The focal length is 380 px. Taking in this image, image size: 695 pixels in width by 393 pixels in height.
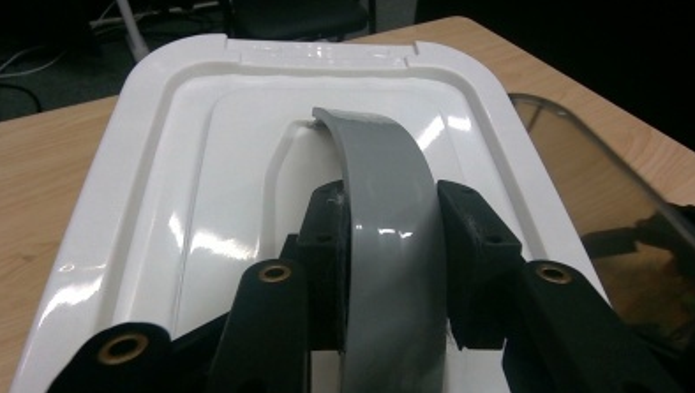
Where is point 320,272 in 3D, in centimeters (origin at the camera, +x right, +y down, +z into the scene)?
(-0.5, 1.5, 7.7)

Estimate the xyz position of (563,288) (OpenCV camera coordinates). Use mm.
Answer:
(39, 16, 67)

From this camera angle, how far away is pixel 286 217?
0.461 feet

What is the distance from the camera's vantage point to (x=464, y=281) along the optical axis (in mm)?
78

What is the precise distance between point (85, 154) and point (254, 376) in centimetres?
42.4

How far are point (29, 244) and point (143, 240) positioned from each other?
280 millimetres

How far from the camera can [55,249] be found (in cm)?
31.3

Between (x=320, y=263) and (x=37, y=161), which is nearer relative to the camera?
(x=320, y=263)

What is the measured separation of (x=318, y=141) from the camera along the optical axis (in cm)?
16.8

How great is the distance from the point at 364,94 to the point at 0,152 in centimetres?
40.0

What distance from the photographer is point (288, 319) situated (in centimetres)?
6.0

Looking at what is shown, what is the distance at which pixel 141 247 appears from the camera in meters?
0.12

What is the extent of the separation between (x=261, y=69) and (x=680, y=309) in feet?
0.95

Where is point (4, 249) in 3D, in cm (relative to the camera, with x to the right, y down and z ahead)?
(-27.7, 4.3, 31.1)

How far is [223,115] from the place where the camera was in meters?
0.17

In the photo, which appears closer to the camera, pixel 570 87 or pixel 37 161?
pixel 37 161

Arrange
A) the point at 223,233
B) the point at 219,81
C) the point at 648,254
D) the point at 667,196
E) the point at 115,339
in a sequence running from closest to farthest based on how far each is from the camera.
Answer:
the point at 115,339 < the point at 223,233 < the point at 219,81 < the point at 648,254 < the point at 667,196

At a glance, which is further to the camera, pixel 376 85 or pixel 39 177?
pixel 39 177

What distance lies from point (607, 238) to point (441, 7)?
2.970 ft

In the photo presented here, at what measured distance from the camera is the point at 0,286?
0.29m

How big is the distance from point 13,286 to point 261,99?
0.872 feet

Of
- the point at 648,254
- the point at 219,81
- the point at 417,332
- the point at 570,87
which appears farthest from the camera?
the point at 570,87

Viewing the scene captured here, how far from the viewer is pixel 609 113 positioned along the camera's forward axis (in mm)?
482
